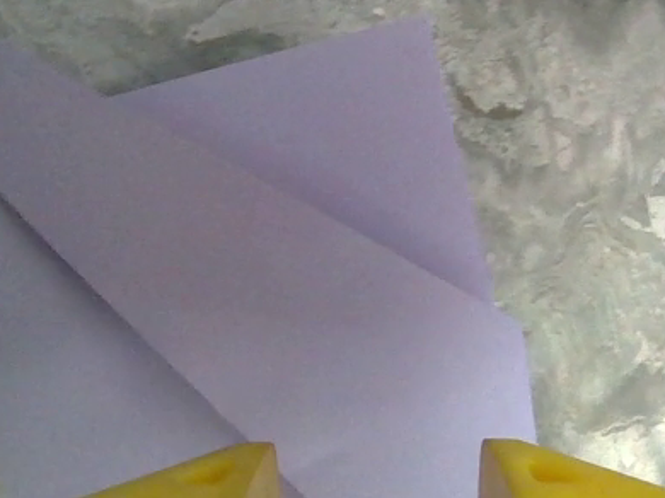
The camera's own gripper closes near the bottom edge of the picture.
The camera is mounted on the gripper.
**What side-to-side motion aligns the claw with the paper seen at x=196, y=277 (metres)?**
0.030 m left

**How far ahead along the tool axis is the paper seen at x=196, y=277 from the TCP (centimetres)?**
2.7 cm

